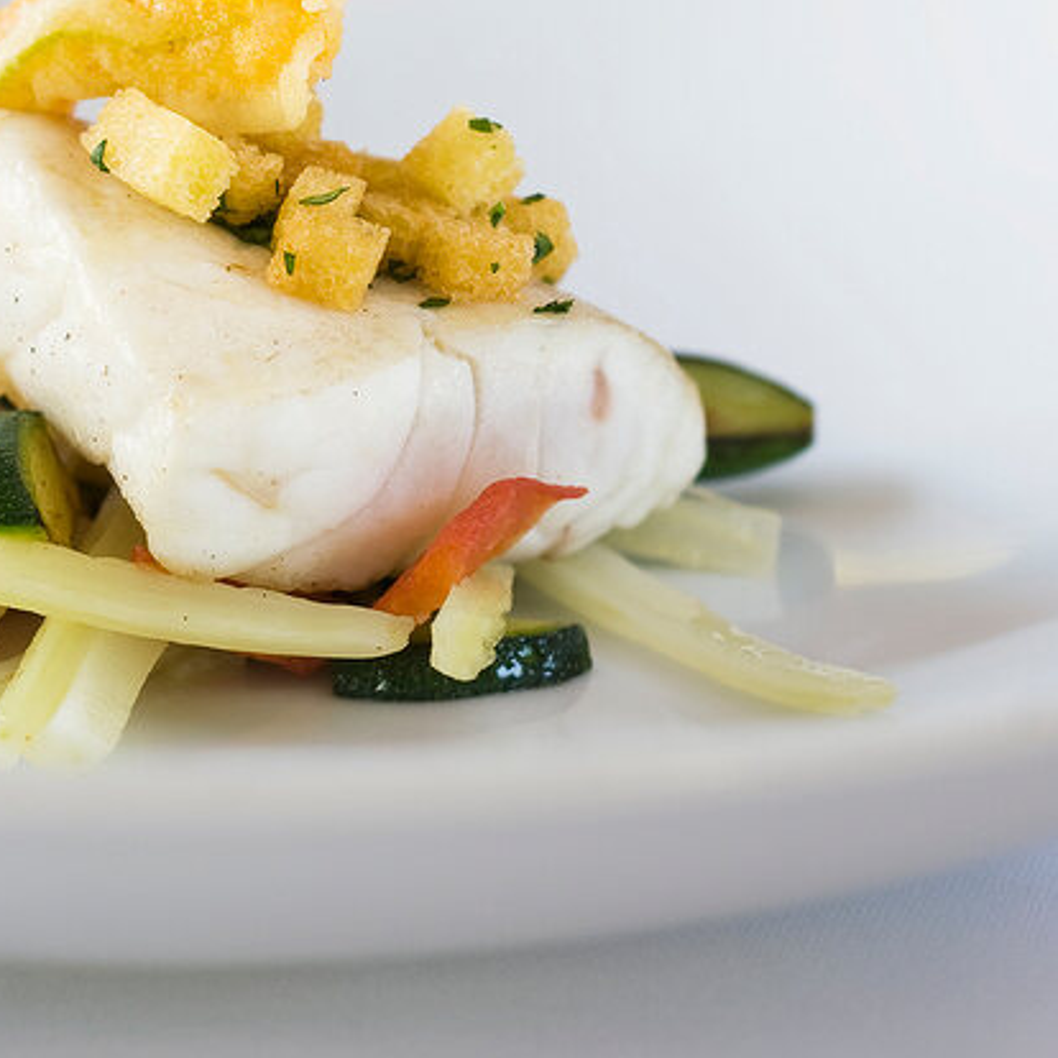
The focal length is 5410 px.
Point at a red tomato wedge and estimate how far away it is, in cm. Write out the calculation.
Pixel: (471, 545)
Opposite edges: (387, 612), (555, 481)
Size in pixels = √((555 - 387)² + (612 - 481)²) = 213 px
Actual size ≈ 1.8 cm
Depth = focal length × actual size / size in pixels = 5410 × 1.8 / 213 = 45.7 cm
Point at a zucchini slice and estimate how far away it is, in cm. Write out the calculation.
Pixel: (499, 678)
Opposite edges: (330, 688), (589, 650)
Size in pixels = √((589 - 330)² + (688 - 650)²) = 262 px
Actual size ≈ 2.2 cm
Depth = focal length × actual size / size in pixels = 5410 × 2.2 / 262 = 45.4 cm
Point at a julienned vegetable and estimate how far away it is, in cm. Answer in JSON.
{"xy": [47, 581], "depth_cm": 45.1}
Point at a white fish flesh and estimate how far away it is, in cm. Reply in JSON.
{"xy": [284, 379], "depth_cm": 45.4}
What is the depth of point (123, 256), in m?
0.467
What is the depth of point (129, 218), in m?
0.474
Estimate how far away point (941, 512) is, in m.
0.501
